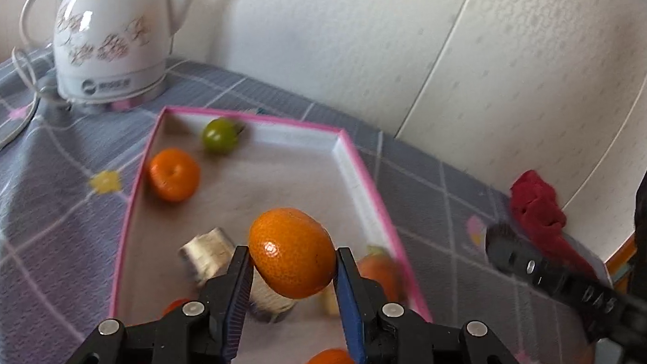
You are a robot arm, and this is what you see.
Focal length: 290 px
(1) the green fruit, width
Answer in a sentence.
Solution: That'd be about 1.3in.
(2) nearer the camera? the pink-rimmed tray or the orange mandarin
Answer in a sentence.
Solution: It looks like the orange mandarin is nearer.
(3) The orange mandarin: how wide? Tell me briefly.
Solution: Approximately 1.2in.
(4) Given the white floral teapot and the red cloth, return the one closer to the camera. Tell me briefly.
Solution: The white floral teapot.
(5) What is the distance between the camera and the green fruit? Tell me briefly.
Solution: Around 9.6in.
